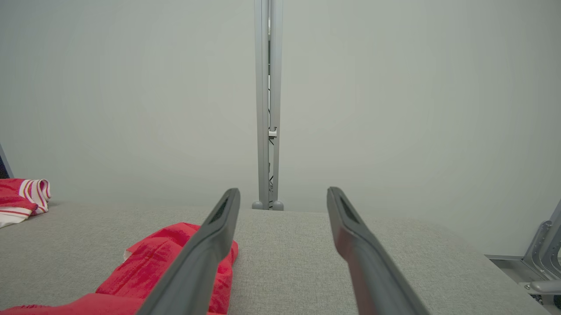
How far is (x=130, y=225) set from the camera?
389 millimetres

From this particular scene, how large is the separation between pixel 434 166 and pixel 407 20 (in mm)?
428

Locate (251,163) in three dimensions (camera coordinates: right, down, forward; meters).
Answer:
(-0.096, -0.041, 0.724)

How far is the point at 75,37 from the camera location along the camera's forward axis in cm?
60.9

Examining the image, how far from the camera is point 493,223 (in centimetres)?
71.8

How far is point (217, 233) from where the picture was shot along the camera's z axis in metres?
0.08

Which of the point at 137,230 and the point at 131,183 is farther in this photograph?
the point at 131,183

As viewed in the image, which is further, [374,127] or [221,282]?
[374,127]

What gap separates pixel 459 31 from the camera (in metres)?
0.55

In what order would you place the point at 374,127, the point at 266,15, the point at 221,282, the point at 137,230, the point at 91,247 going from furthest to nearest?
the point at 374,127 > the point at 266,15 > the point at 137,230 > the point at 91,247 > the point at 221,282

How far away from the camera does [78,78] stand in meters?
0.65

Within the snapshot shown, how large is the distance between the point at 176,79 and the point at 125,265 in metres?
0.59

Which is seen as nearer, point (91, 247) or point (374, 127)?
point (91, 247)

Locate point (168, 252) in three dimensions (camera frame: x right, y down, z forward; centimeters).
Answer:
(-11.7, 8.0, 22.5)

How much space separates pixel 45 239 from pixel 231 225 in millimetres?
449

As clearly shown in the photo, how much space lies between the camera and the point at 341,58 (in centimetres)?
59.9

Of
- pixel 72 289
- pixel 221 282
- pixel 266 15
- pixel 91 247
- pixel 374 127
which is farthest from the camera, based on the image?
pixel 374 127

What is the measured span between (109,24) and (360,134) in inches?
31.72

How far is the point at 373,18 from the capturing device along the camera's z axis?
558 mm

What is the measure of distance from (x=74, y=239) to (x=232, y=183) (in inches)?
17.78

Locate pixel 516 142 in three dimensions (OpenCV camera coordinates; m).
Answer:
(0.718, -0.100, 0.620)

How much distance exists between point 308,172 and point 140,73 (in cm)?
60.6

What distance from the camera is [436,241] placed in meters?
0.38
